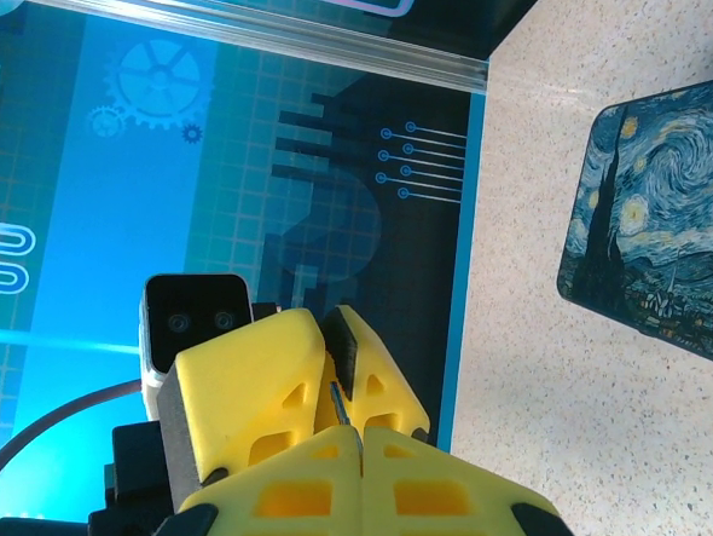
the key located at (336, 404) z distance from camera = 0.117 m
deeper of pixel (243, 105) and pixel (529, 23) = Pixel (243, 105)
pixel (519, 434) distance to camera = 0.490 m
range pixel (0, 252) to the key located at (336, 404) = 0.724 m
